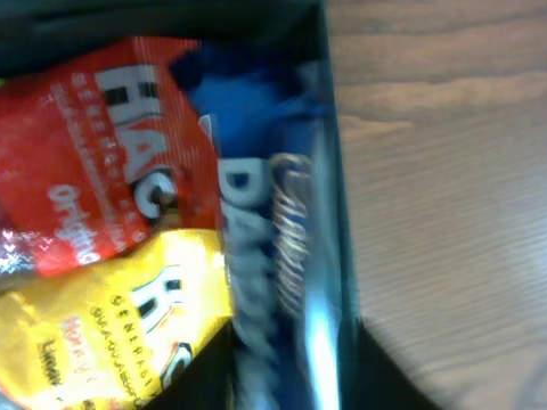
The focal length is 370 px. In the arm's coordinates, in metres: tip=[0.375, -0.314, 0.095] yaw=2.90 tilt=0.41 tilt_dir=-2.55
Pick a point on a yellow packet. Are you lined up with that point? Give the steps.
Yellow packet: at (80, 342)
Where the gripper would land: (232, 239)
Error right in the picture: about -0.058 m
Error up in the picture: about -0.014 m
Picture right, in the arm's axes = (cos(yaw), sin(yaw)) = (cos(2.90), sin(2.90)) = (-0.971, 0.239)
Picture up, in the arm's axes = (-sin(yaw), cos(yaw)) = (-0.239, -0.971)
Move = error right * picture right + error up * picture up = -0.058 * (-0.971, 0.239) + (-0.014) * (-0.239, -0.971) = (0.060, 0.000) m
Goal = tip + move = (0.375, -0.314) + (0.060, 0.000) = (0.435, -0.314) m
Distance to move = sqrt(0.060^2 + 0.000^2) = 0.060 m
Lined up (within 0.02 m)? 0.060 >= 0.02, so no
